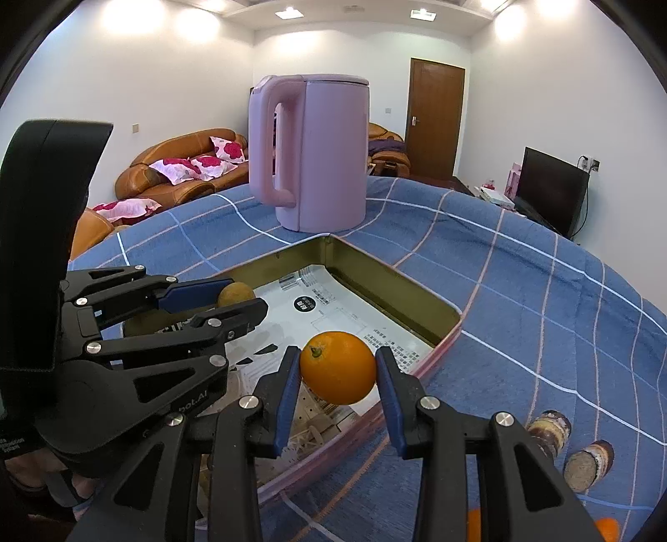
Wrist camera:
Has the bright orange at (338, 367) got more than 20 centimetres of space between it and the camera? Answer: No
Let me know the depth of the spot at (448, 182). Measure in cm. No need to be exact. Answer: Estimated at 368 centimetres.
Okay, the spot at (405, 154) versus the spot at (324, 119): which one's closer to the camera? Answer: The spot at (324, 119).
